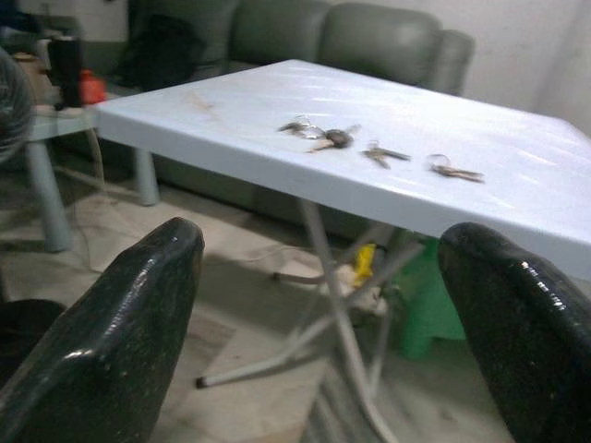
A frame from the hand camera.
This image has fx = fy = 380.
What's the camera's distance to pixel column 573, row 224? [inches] approximately 15 inches
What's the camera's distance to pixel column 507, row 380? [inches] approximately 3 inches
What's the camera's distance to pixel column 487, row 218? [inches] approximately 15 inches
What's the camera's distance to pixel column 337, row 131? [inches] approximately 20 inches
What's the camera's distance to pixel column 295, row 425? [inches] approximately 35 inches
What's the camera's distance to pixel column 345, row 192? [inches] approximately 16 inches
